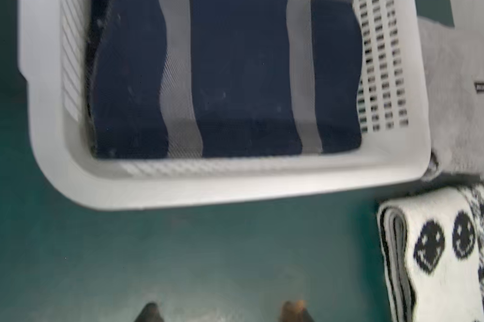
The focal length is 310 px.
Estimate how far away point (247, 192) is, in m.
0.20
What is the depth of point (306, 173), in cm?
22.7
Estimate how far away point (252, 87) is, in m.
0.29
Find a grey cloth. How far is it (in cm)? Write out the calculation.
Pixel: (456, 58)
Endpoints: (454, 29), (459, 173)
Span in pixels = sqrt((459 - 454)**2 + (173 - 29)**2) = 144 px
Physical span ~ 21.6 cm
Distance from the camera = focal length * physical span / span in pixels = 310 * 21.6 / 144 = 46.5 cm
